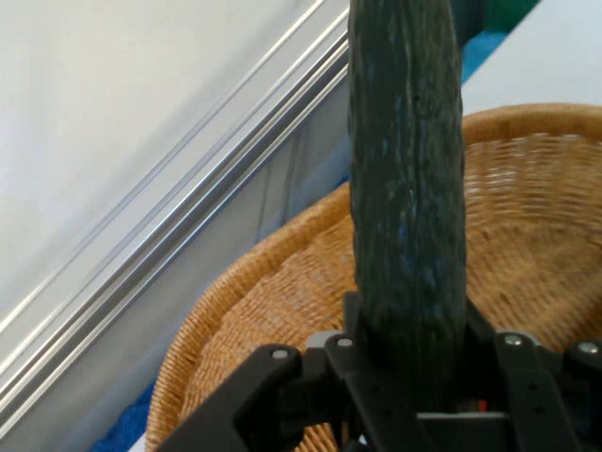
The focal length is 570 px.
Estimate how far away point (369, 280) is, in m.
0.144
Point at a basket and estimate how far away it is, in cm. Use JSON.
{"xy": [533, 155], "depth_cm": 34.6}
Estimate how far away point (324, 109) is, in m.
0.625
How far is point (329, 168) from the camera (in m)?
0.709
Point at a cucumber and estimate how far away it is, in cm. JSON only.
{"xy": [408, 211], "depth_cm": 13.5}
